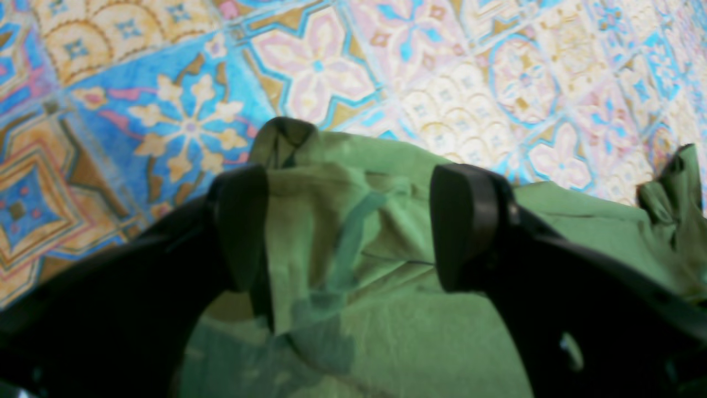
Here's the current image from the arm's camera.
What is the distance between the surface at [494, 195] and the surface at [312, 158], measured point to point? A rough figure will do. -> Estimated: 13 centimetres.
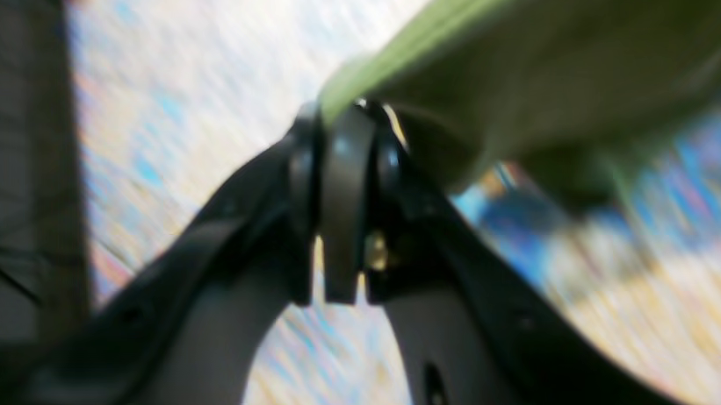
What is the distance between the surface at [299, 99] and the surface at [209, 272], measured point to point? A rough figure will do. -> Estimated: 38 centimetres.
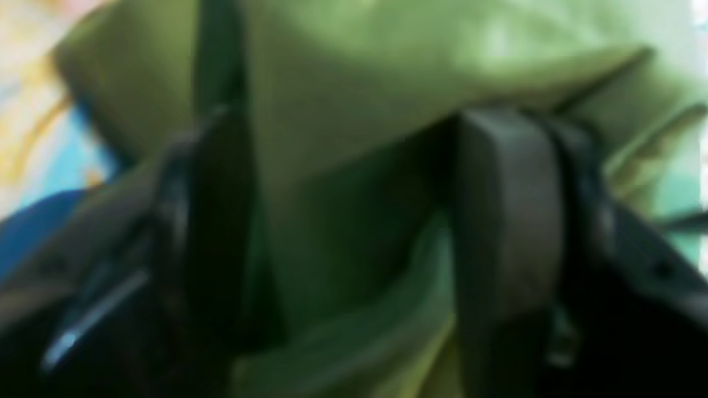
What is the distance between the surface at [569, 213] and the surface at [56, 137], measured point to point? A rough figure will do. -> Estimated: 12 centimetres.
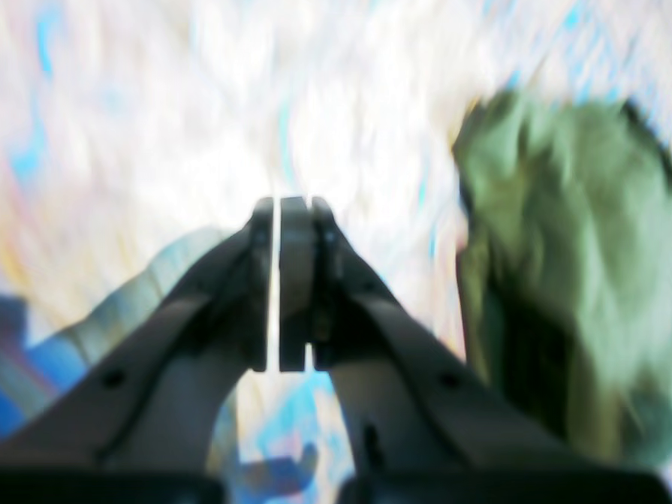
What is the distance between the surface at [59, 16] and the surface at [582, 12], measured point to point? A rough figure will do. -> Estimated: 40 centimetres.
